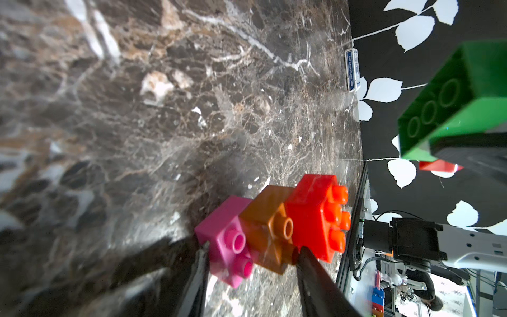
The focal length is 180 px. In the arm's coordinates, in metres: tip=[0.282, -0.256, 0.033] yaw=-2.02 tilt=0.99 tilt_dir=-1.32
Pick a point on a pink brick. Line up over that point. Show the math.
Pink brick: at (231, 264)
Spot straight below the gripper: (249, 254)
Gap right in the picture ≈ -0.009 m
Gap up in the picture ≈ -0.003 m
Picture right, in the arm's axes = (cos(yaw), sin(yaw)) = (cos(-2.02), sin(-2.02)) = (-0.434, -0.901)
Picture up, in the arm's axes = (-sin(yaw), cos(yaw)) = (0.901, -0.434)
Move = gap right × picture right + gap up × picture up = -0.009 × (-0.434, -0.901) + (-0.003) × (0.901, -0.434) = (0.001, 0.009) m
New position = tip + move = (0.282, -0.256) + (0.001, 0.009) = (0.283, -0.247) m
Length of the move = √(0.001² + 0.009²) = 0.009 m
Lined up to begin with (within 0.02 m)? 0.009 < 0.02, so yes
